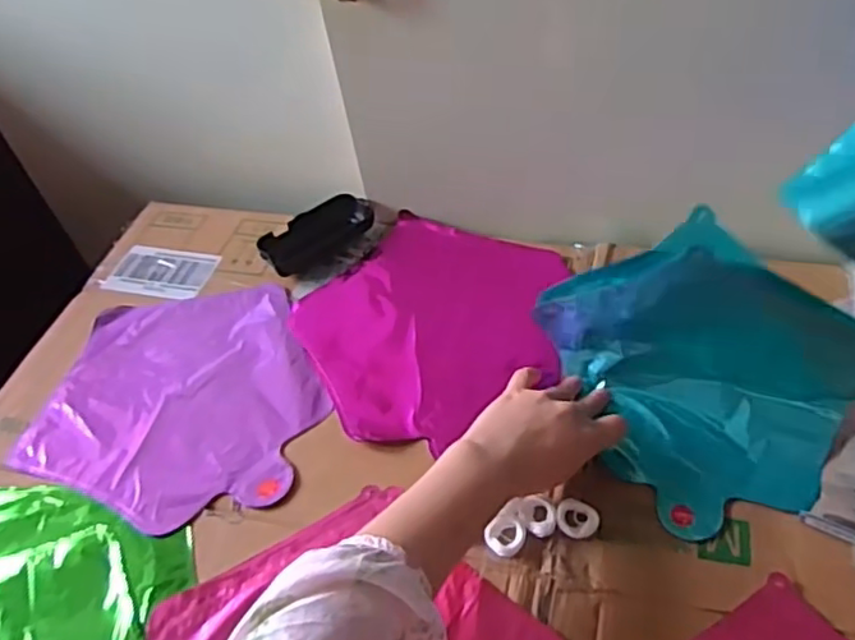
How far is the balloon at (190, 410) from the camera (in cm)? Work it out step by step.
Edge pixels: (41, 410), (332, 410)
Real size: about 23.5 cm
Size in the image = 332 - 41 = 291 px
Focal length: about 750 px
Distance from the camera = focal length * real size / size in the image = 750 * 23.5 / 291 = 60.6 cm
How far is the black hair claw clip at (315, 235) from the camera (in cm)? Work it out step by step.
Edge pixels: (269, 264), (370, 204)
Real size: about 11.1 cm
Size in the image = sqrt((370 - 269)^2 + (264 - 204)^2) = 117 px
Distance from the camera = focal length * real size / size in the image = 750 * 11.1 / 117 = 71.2 cm
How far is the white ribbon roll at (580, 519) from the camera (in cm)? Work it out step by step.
Edge pixels: (556, 519), (600, 519)
Real size: about 3.0 cm
Size in the image = 600 - 556 = 44 px
Distance from the camera = focal length * real size / size in the image = 750 * 3.0 / 44 = 51.1 cm
